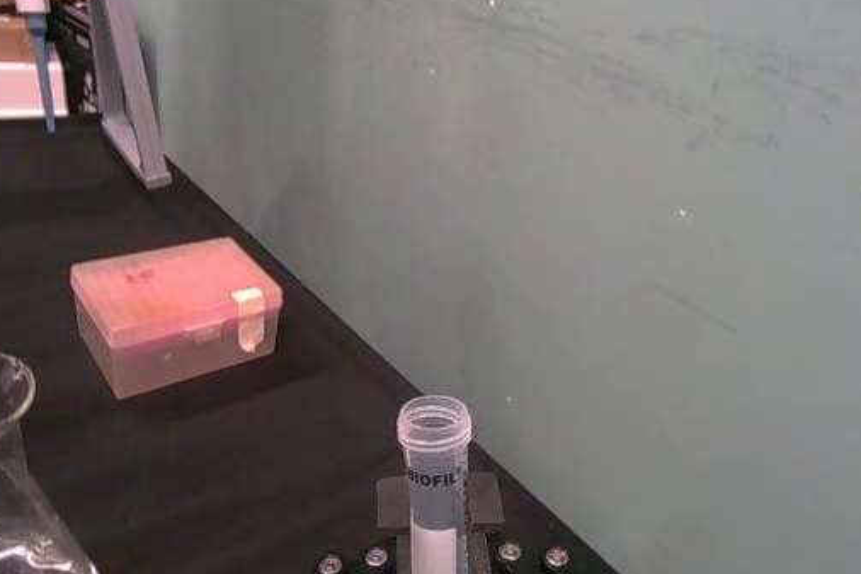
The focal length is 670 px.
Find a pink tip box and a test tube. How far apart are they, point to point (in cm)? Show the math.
Pink tip box: at (169, 315), depth ≈ 40.7 cm
Test tube: at (438, 455), depth ≈ 14.5 cm
Offset across the image ≈ 15.2 cm
Depth offset = 40.7 − 14.5 = 26.2 cm
Straight-line distance = √(offset across the image² + depth offset²) = √(15.2² + 26.2²) = 30.3 cm
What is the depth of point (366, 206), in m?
1.056
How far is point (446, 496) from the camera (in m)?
0.148
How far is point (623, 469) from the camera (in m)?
0.784
